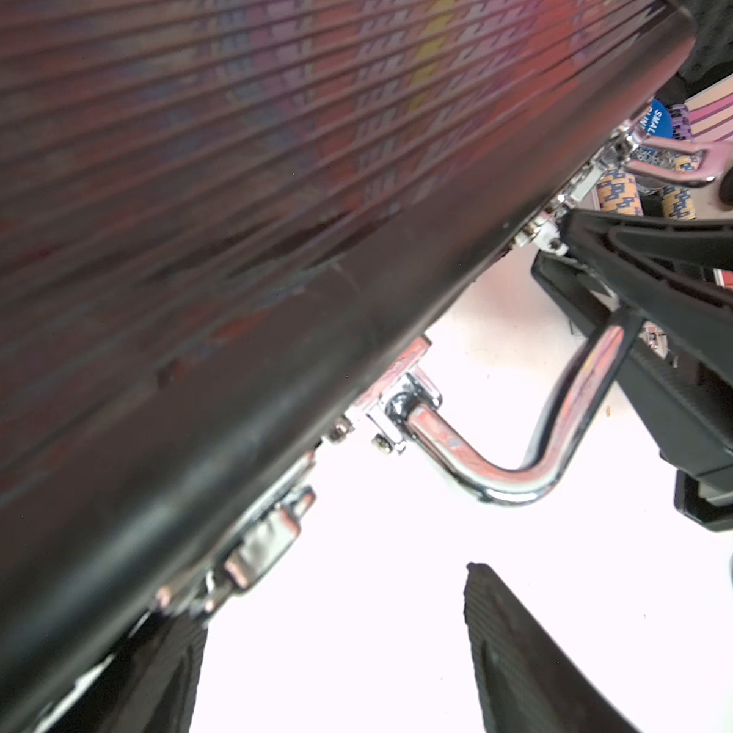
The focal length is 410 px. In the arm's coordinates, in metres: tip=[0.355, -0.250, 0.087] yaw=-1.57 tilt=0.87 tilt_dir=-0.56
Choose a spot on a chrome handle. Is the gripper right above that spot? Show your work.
Chrome handle: pixel (603, 349)
Spot straight below the gripper: (226, 544)
Error right in the picture ≈ 0.063 m
Error up in the picture ≈ 0.055 m
Picture right, in the arm's axes = (cos(yaw), sin(yaw)) = (cos(-1.57), sin(-1.57)) = (0.001, -1.000)
Picture up, in the arm's axes = (-sin(yaw), cos(yaw)) = (1.000, 0.001)
Move = error right * picture right + error up * picture up = 0.063 * (0.001, -1.000) + 0.055 * (1.000, 0.001) = (0.055, -0.063) m
Goal = tip + move = (0.355, -0.250) + (0.055, -0.063) = (0.410, -0.313) m
Distance to move = sqrt(0.055^2 + (-0.063)^2) = 0.084 m
Lined up (within 0.02 m)? 0.084 >= 0.02, so no
